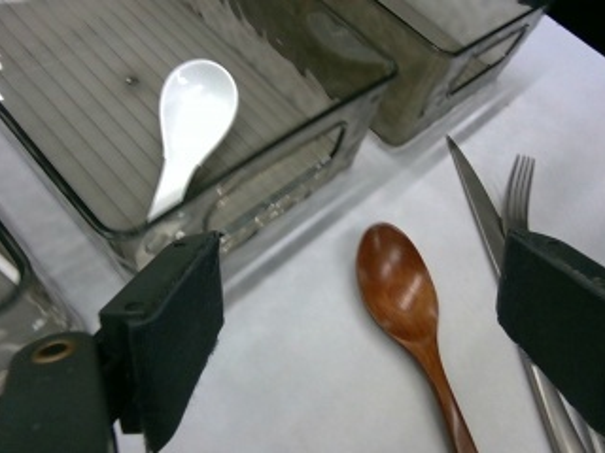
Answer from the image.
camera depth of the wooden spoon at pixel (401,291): 8.2 inches
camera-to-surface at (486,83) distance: 12.5 inches
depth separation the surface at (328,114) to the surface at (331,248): 2.2 inches
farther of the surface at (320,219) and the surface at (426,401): the surface at (320,219)
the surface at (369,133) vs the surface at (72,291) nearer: the surface at (72,291)
